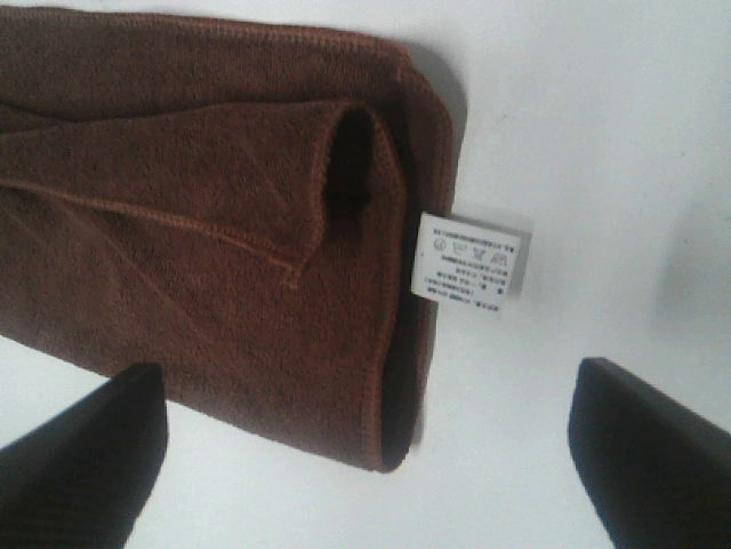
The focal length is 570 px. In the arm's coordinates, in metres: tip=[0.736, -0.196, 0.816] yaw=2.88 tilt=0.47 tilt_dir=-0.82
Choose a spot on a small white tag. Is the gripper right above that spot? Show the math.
Small white tag: pixel (471, 267)
Where the gripper would land: (444, 330)
Error right in the picture ≈ 0.008 m
Error up in the picture ≈ 0.022 m
Picture right, in the arm's axes = (cos(yaw), sin(yaw)) = (cos(2.88), sin(2.88)) = (-0.966, 0.259)
Picture up, in the arm's axes = (-sin(yaw), cos(yaw)) = (-0.259, -0.966)
Move = error right × picture right + error up × picture up = 0.008 × (-0.966, 0.259) + 0.022 × (-0.259, -0.966) = (-0.013, -0.019) m
Target = tip + move = (0.736, -0.196) + (-0.013, -0.019) = (0.723, -0.215) m
Distance to move = √((-0.013)² + (-0.019)²) = 0.023 m
Lined up (within 0.02 m)? 0.023 ≥ 0.02, so no
